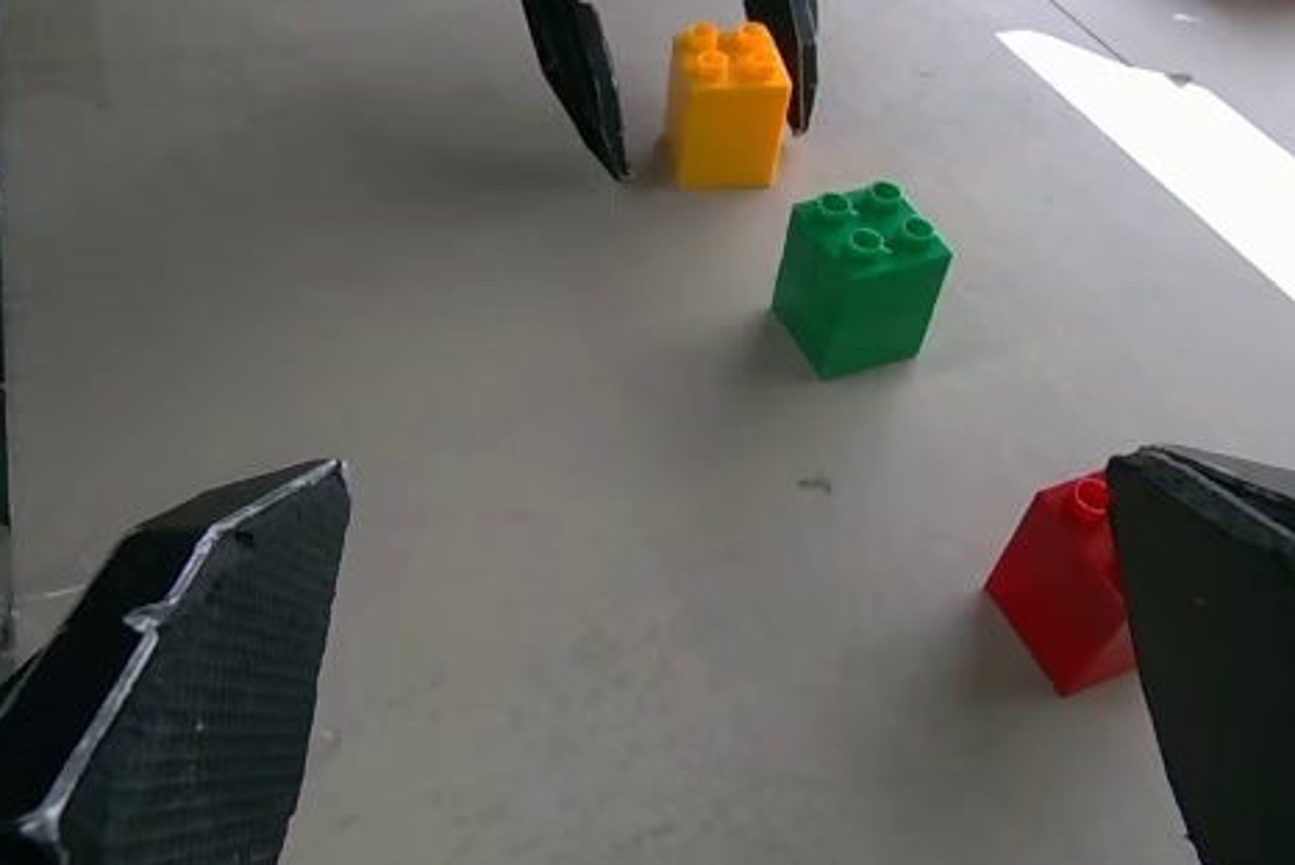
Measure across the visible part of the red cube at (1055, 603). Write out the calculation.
True size ≈ 4.3 cm
Opposite edges: (1039, 491), (1069, 695)
Apparent size = √((1069 − 1039)² + (695 − 491)²) = 206 px
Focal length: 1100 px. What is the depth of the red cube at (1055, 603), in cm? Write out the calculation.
Depth = focal length × true size ÷ apparent size = 1100 × 4.3 ÷ 206 = 23.0 cm
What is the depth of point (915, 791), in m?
0.21
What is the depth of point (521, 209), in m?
0.32
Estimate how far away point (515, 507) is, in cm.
25.0
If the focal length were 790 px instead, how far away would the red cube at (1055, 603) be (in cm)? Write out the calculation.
Depth = focal length × true size ÷ apparent size = 790 × 4.3 ÷ 206 = 16.5 cm
